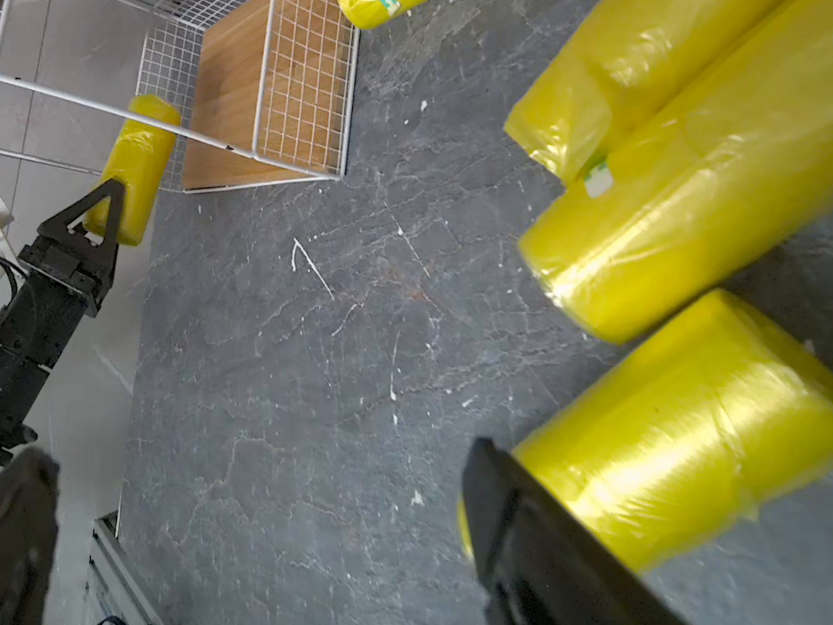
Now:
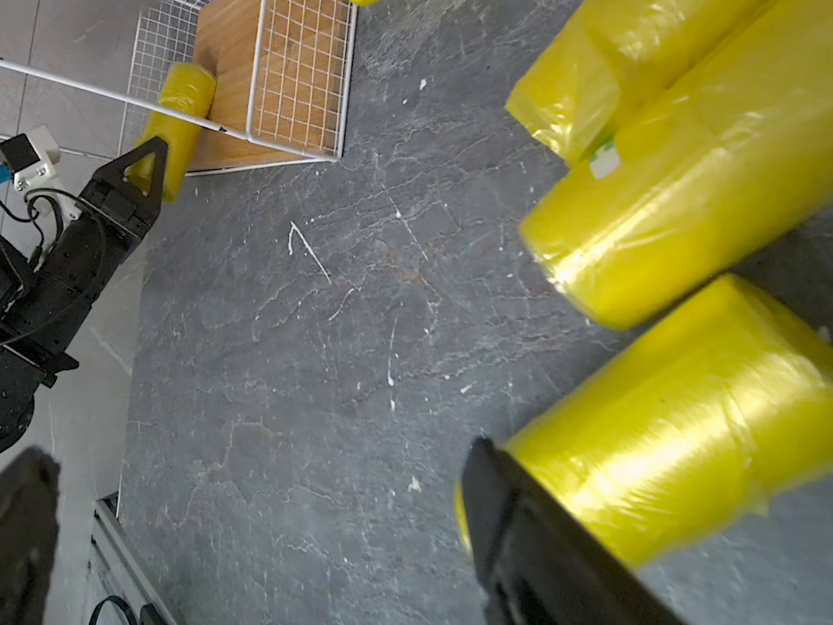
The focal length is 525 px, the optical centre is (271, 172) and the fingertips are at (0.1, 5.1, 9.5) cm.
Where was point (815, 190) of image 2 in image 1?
[796, 208]
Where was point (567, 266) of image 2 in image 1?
[564, 281]
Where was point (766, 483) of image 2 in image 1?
[756, 490]
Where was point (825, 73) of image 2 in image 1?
[801, 99]
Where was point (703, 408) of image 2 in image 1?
[694, 416]
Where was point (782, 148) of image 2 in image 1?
[764, 168]
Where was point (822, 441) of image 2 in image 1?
[807, 448]
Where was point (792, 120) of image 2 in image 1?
[771, 143]
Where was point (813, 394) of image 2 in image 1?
[797, 402]
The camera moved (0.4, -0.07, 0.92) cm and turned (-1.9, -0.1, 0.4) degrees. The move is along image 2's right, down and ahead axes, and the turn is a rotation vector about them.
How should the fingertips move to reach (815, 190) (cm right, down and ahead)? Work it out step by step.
In image 1: (796, 208)
Lens distortion: small
Corrected for the turn = (796, 208) rotated by (1.9, 0.1, -0.4) degrees = (797, 187)
Disparity in x = 797 − 815 = -18 px
Pixels from centre = 797 − 271 = 526 px
Depth = (focal length × move right − pixels from centre × move ahead) ÷ disparity = (525 × 0.4 − 526 × 0.92) ÷ (-18) = (210 − 483.92) ÷ (-18) = -273.92 ÷ (-18) = 15.2 cm
Right of the camera = (x − centre x) × depth ÷ focal length = (815 − 271) × 15.2 ÷ 525 = 15.8 cm
Down from the camera = (y − centre y) × depth ÷ focal length = (190 − 172) × 15.2 ÷ 525 = 0.5 cm
Offset = (right, down, depth) − fingertips = (15.8, 0.5, 15.2) − (0.1, 5.1, 9.5) = (15.7, -4.6, 5.7) cm
Between the fingers? no
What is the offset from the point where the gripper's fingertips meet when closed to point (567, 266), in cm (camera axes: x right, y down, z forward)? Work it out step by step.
In image 1: (564, 281)
Lens distortion: small
Corrected for the turn = (564, 281) rotated by (1.9, 0.1, -0.4) degrees = (564, 261)
Disparity in y = 261 − 266 = -5 px, too small to triangulate
Estimated depth ≈ 19.2 cm
Right of the camera ≈ 10.9 cm
Down from the camera ≈ 3.2 cm
Offset = (right, down, depth) − fingertips = (10.9, 3.2, 19.2) − (0.1, 5.1, 9.5) = (10.8, -1.9, 9.7) cm
Between the fingers? no
